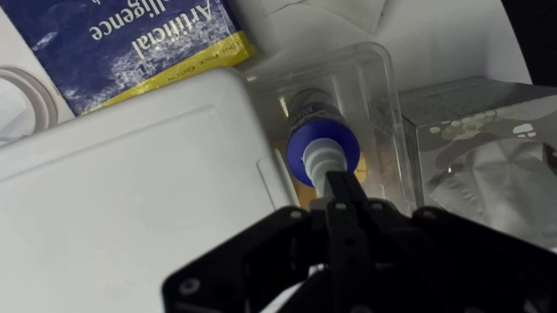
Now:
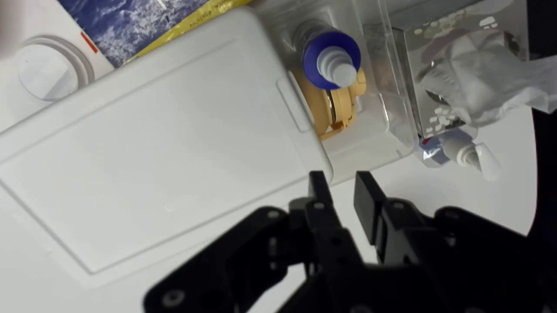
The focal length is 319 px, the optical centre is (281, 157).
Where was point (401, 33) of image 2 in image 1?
[413, 128]
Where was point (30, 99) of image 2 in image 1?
out of view
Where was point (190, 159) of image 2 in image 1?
[135, 243]
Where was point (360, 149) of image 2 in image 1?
hidden
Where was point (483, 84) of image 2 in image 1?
[514, 211]
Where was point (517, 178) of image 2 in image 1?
hidden
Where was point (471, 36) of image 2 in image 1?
[501, 143]
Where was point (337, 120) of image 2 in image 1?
hidden
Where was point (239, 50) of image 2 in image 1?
[209, 124]
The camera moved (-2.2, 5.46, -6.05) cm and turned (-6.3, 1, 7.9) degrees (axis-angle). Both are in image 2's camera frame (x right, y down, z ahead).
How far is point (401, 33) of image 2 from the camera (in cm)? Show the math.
Match in image 1: (413, 128)
Lens distortion: small
Corrected for the turn = (413, 128) rotated by (6.3, -1, -7.9) degrees = (401, 75)
Shift in y = 75 - 33 = 42 px
Pixels from centre = 75 - 157 = -82 px
Depth = (focal length * move down - pixels from centre * move ahead) / shift = (319 * 5.46 - (-82) * (-6.05)) / 42 = (1741.74 - 496.1) / 42 = 1245.64 / 42 = 29.7 cm
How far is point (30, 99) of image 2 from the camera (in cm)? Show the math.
Match in image 1: out of view, so can't triangulate
Depth by eye: about 39.7 cm
